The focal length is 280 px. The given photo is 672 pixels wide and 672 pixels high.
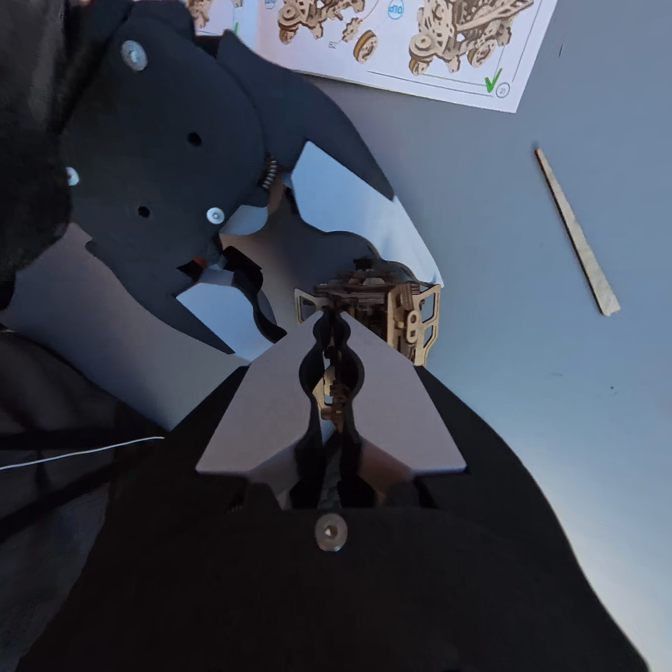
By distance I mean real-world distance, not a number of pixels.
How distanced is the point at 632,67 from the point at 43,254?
16.77 inches

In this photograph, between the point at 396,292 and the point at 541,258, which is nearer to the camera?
the point at 396,292

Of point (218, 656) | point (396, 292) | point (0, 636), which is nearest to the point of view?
point (218, 656)

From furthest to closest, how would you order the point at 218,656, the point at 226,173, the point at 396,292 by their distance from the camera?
the point at 396,292
the point at 226,173
the point at 218,656

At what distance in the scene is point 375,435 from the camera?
72 mm

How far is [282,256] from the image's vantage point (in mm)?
205

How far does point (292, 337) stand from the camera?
0.111 m

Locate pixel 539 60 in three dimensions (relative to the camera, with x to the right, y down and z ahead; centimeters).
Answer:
(10.2, -13.9, 14.1)

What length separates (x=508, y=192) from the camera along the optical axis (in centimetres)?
16.3

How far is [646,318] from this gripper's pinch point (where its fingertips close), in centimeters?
18.7

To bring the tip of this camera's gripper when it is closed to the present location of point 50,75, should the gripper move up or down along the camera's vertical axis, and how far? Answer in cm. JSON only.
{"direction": "up", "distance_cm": 2.6}

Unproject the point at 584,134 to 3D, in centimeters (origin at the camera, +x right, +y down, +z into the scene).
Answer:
(12.9, -10.5, 14.7)

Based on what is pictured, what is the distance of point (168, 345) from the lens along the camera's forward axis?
0.257 meters

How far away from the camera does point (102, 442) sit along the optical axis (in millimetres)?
255

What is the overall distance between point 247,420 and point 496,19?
0.217 metres

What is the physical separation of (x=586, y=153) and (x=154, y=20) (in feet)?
0.641

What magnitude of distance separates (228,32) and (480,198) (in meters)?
0.145

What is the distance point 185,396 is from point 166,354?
0.045 m

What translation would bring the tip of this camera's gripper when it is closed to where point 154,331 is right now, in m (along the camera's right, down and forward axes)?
(-0.163, 0.009, 0.102)

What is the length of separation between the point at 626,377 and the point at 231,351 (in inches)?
9.56

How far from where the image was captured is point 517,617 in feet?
0.134

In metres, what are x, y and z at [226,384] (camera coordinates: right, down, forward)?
(-0.034, 0.015, 0.088)

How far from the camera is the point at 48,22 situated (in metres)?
0.042

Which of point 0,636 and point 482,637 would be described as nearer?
point 482,637

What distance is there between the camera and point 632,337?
0.566ft

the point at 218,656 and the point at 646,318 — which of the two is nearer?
the point at 218,656

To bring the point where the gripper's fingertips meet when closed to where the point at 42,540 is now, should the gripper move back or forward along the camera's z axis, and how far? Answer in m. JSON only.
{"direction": "forward", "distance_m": 0.040}
